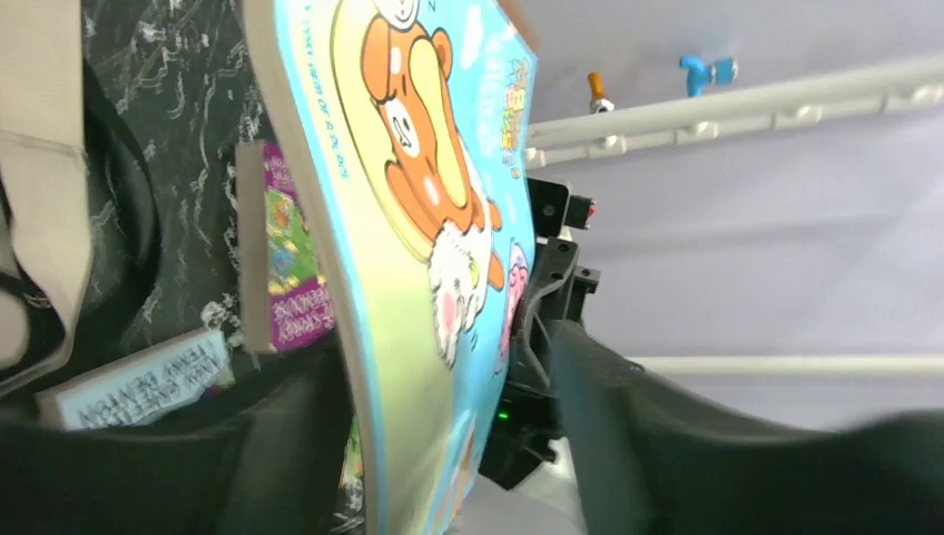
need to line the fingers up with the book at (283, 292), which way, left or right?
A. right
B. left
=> B. left
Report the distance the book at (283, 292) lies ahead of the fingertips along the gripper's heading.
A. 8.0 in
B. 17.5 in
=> A. 8.0 in
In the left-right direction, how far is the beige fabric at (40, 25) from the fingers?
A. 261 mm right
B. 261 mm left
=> B. 261 mm left
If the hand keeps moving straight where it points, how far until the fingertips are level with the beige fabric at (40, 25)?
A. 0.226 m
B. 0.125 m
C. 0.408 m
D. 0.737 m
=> A. 0.226 m
